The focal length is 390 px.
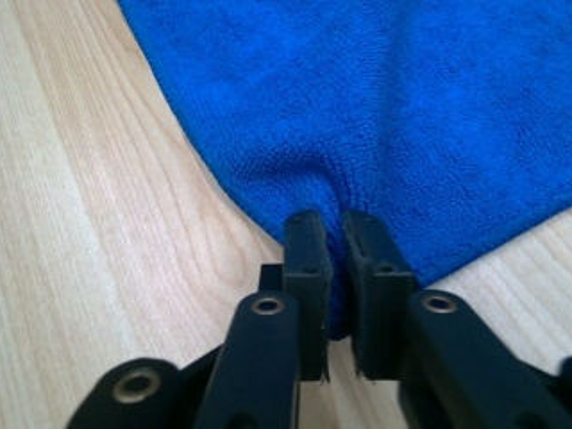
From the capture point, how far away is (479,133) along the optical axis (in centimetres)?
12.1

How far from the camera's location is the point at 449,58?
0.140 metres

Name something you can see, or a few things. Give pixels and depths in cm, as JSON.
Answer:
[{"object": "cloth", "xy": [456, 88], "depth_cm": 13.2}]

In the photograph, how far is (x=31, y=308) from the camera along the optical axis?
4.77 inches

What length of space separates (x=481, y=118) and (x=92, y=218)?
0.133 m

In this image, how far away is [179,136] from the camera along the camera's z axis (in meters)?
0.139

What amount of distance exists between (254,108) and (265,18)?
0.170 ft

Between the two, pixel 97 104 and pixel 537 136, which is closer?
pixel 537 136

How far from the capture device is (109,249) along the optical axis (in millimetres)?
127

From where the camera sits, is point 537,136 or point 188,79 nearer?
point 537,136

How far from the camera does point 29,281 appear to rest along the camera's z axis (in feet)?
0.409

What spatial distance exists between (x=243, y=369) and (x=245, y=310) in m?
0.014

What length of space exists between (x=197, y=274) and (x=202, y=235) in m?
0.013

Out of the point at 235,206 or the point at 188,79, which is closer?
the point at 235,206

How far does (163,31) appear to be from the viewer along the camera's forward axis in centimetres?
15.8

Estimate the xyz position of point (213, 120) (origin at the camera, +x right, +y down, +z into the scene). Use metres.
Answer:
(-0.023, -0.030, 0.126)

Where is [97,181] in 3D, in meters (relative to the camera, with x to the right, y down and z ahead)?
(-0.066, -0.012, 0.137)

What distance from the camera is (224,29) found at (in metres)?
0.154
